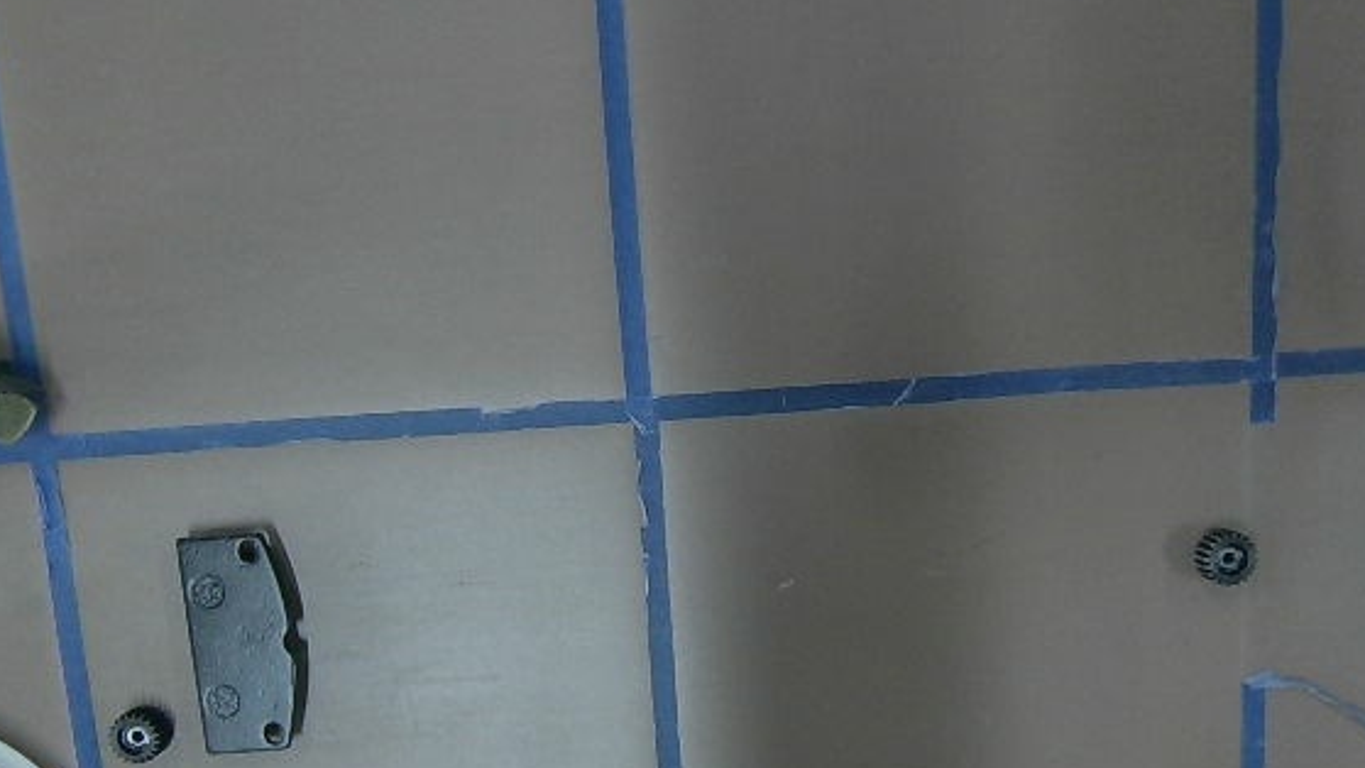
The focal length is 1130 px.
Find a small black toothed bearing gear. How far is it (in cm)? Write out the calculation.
Position in the image: (1226, 553)
Edges: (1194, 557), (1256, 557)
Span in the image = 1256 - 1194 = 62 px
Real span ≈ 2.3 cm
Distance = focal length × real span / span in the image = 1130 × 2.3 / 62 = 41.9 cm
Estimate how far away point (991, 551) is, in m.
0.454
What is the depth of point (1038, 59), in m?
0.422
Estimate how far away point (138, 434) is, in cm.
44.8
